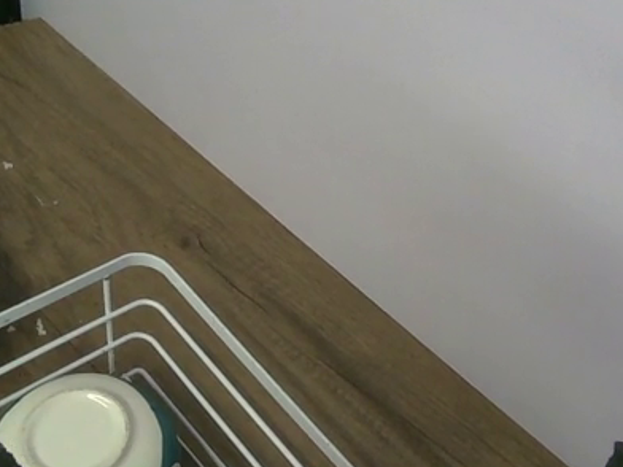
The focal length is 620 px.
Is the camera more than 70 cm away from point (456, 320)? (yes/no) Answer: no
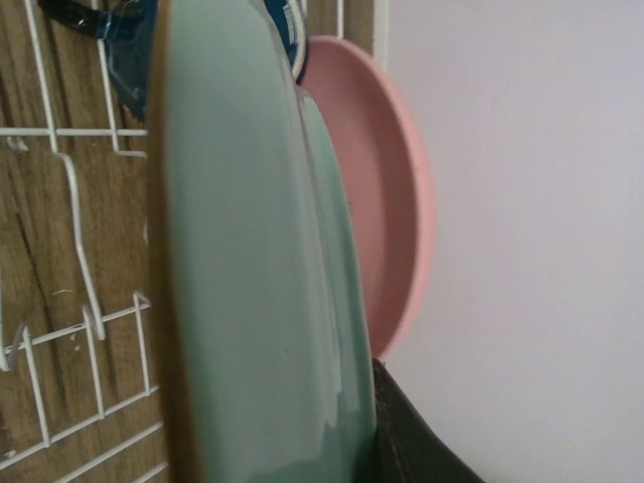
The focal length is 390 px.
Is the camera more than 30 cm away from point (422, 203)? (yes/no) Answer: no
